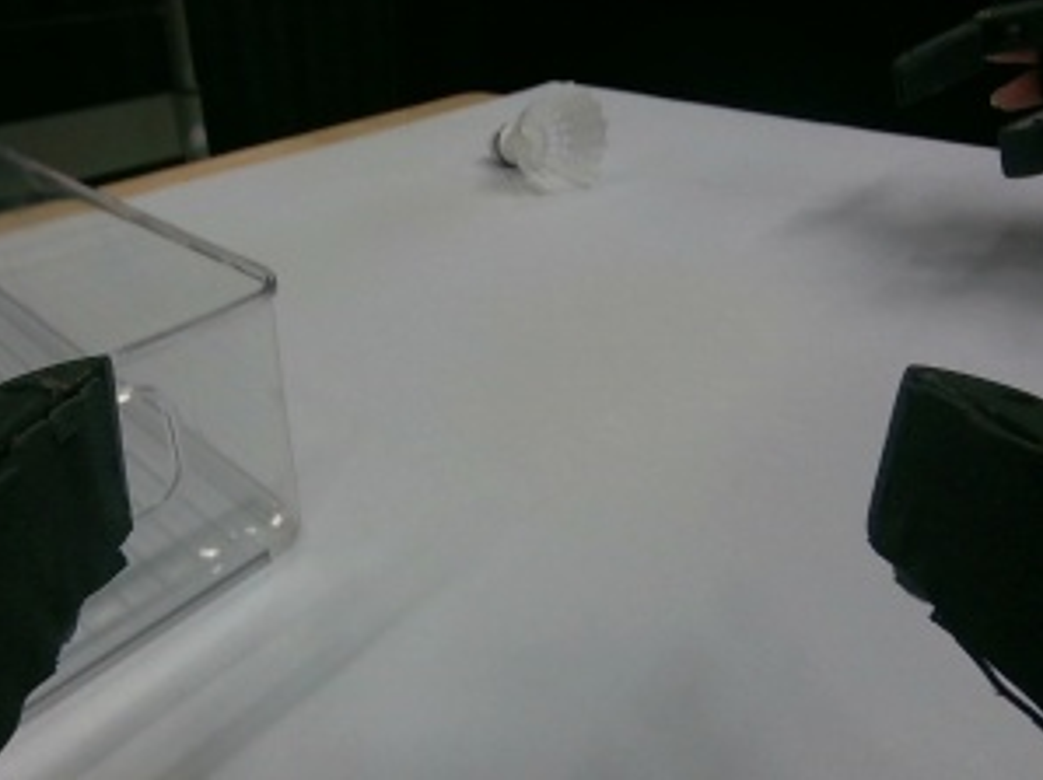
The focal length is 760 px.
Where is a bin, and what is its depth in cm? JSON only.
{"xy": [211, 341], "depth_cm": 16.3}
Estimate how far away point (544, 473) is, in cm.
23.8
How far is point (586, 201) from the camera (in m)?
0.450
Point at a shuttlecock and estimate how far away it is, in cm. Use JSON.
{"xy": [554, 134], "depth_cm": 46.9}
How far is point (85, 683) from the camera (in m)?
0.174
